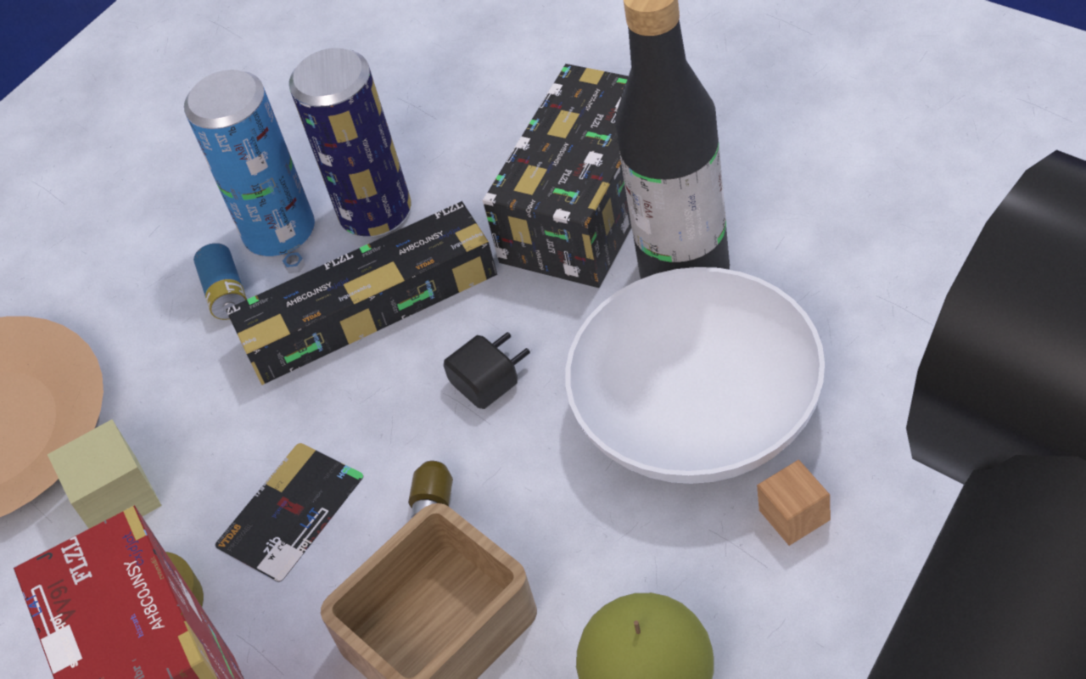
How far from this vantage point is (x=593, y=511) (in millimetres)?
948

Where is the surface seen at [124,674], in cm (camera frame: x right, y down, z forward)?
(-19.3, 15.4, 73.7)

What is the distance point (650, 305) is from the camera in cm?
100.6

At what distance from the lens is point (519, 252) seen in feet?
3.475

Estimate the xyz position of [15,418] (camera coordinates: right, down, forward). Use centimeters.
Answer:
(-34.8, 5.2, 105.5)

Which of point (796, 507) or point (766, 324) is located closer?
point (796, 507)

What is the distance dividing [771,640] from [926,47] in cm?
48.4

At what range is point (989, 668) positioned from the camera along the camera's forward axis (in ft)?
1.369

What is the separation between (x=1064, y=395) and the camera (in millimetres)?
418

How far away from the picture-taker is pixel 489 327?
1047mm

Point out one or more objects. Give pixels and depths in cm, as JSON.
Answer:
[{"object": "plug", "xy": [430, 485], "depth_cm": 94.8}, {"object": "can", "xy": [250, 162], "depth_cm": 104.0}]

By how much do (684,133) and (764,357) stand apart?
155 millimetres

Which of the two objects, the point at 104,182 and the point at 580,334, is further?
the point at 104,182

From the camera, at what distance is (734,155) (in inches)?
43.64

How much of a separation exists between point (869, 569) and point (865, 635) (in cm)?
4.1

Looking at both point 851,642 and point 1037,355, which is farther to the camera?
point 851,642

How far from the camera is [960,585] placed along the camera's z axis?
431mm

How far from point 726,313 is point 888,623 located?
226mm
